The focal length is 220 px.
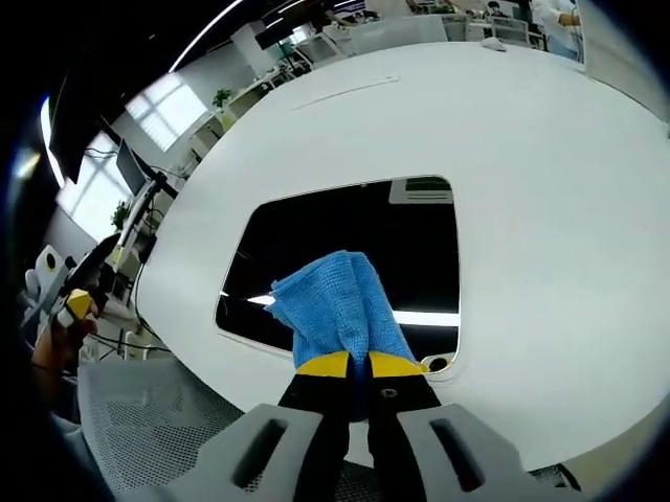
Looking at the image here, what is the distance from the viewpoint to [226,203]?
324mm

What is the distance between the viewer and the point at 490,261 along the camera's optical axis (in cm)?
13.4

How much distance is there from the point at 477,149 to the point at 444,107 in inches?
4.57

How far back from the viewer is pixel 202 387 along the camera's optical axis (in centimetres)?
16.5

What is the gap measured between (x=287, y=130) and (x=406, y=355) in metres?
0.44

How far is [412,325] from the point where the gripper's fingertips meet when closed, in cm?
3.1

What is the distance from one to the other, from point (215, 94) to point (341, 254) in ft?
19.76

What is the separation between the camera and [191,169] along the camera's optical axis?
11.988 feet

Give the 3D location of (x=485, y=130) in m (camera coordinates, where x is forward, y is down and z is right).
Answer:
(0.196, -0.148, 0.163)

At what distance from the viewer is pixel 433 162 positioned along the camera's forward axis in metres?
0.20

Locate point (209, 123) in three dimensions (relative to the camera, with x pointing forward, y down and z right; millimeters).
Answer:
(3356, -2753, -2948)

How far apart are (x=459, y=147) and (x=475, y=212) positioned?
9.1cm

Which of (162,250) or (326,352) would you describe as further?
(162,250)

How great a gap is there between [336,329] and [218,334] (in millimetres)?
159

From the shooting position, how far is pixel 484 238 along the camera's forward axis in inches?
5.62

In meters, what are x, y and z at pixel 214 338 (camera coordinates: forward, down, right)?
(0.192, 0.091, -0.146)

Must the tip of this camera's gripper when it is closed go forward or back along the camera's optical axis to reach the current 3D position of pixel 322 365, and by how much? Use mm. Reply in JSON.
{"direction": "back", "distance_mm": 35}

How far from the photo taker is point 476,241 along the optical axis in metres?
0.14

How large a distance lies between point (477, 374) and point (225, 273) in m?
0.27

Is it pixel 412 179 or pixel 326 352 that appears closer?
pixel 326 352

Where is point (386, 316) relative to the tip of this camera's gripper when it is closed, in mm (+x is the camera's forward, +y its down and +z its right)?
(-9, -20, 10)

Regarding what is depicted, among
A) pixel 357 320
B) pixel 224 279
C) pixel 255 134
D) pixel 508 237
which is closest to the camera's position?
pixel 357 320

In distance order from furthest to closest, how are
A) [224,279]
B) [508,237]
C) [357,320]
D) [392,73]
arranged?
[392,73] > [224,279] > [508,237] > [357,320]

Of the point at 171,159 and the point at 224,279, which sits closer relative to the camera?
the point at 224,279

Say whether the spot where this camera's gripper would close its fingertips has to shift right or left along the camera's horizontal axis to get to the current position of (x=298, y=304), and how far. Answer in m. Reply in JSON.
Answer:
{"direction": "left", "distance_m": 0.041}

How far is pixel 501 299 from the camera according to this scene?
0.12 m

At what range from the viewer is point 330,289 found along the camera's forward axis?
0.12 metres
